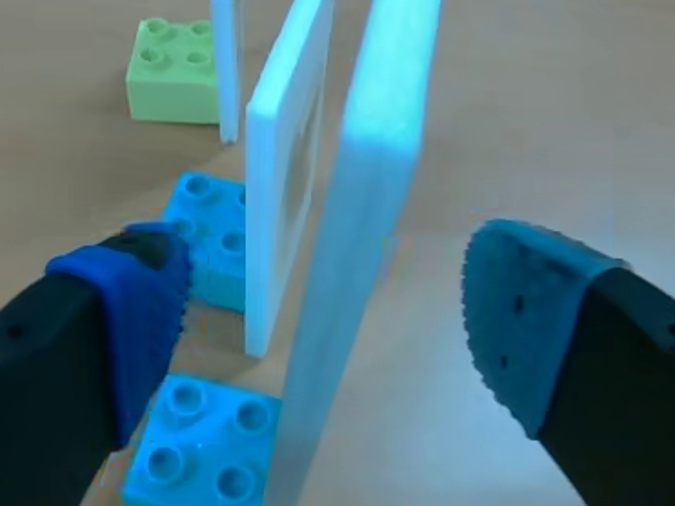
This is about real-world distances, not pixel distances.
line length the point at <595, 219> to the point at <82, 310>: 7.8 in.
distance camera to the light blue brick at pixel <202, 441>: 6.4 in.
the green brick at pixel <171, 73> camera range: 9.3 in.
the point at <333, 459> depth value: 7.4 in.
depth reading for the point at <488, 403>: 8.1 in.
